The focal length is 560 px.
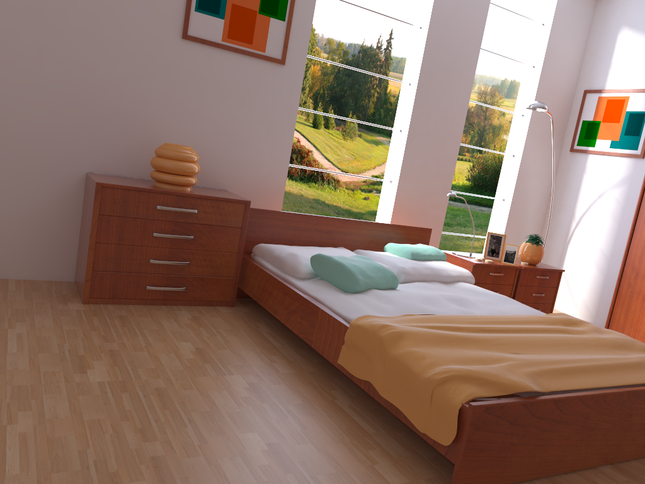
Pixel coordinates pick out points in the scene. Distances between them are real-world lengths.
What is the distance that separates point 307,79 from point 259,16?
98.8 inches

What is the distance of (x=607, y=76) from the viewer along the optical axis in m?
4.51

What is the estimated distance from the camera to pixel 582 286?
4.56 meters

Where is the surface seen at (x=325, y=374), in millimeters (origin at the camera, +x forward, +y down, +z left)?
(2465, 582, -15)

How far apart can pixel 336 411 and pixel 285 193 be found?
4049 mm

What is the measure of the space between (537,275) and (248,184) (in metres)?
2.14

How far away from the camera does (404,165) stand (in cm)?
407

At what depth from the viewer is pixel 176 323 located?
2.77 metres

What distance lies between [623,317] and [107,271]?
3.28 metres

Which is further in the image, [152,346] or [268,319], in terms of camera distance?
[268,319]

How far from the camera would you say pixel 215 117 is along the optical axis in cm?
333

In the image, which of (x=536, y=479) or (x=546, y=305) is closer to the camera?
(x=536, y=479)

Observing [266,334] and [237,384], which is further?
[266,334]

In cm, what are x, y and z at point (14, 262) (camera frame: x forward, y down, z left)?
(299, 11, 165)

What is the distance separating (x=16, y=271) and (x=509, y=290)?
121 inches

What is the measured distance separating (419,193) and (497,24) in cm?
317

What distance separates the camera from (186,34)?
10.3 feet

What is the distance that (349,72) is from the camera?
5958mm

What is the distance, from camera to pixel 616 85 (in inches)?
175

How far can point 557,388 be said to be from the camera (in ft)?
6.22

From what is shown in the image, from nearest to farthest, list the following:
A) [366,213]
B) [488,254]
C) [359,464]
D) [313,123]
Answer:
[359,464] → [488,254] → [313,123] → [366,213]

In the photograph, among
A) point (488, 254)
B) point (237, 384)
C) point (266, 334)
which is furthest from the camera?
point (488, 254)

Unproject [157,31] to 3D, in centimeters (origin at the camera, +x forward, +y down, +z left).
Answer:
(308, -116, 91)
